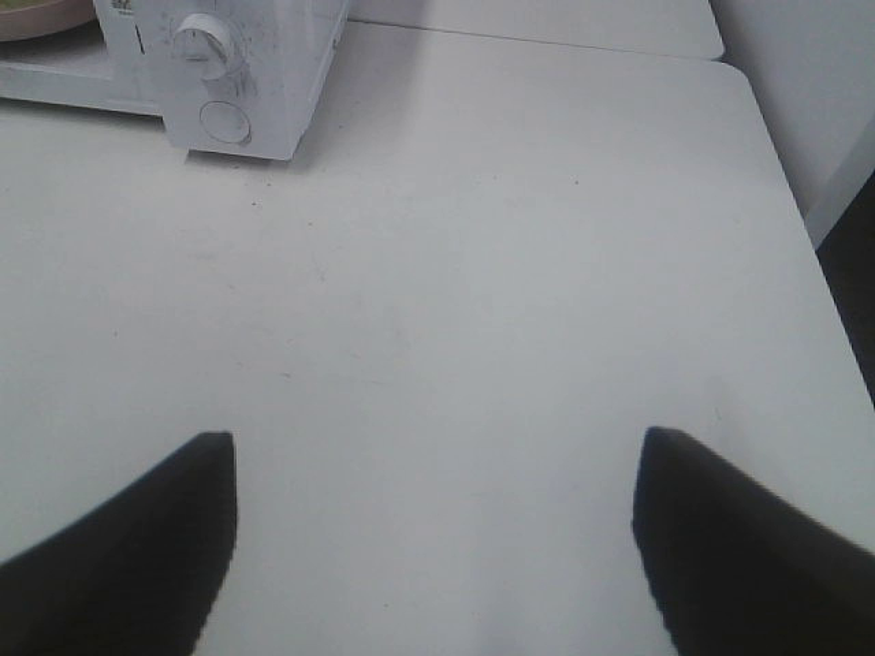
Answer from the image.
What up/down adjustment of the end effector, in its own frame, centers it on the round button near (223, 119)? (in centimeters) A rough figure will do. Should be 2 cm up.
Determine if the end effector, advanced 20 cm along its pointing direction, would still be short of the round button near (223, 119). Yes or no? yes
How far must I translate sideways so my jaws align with the round button near (223, 119)? (in centimeters) A rough figure will do. Roughly 14 cm left.
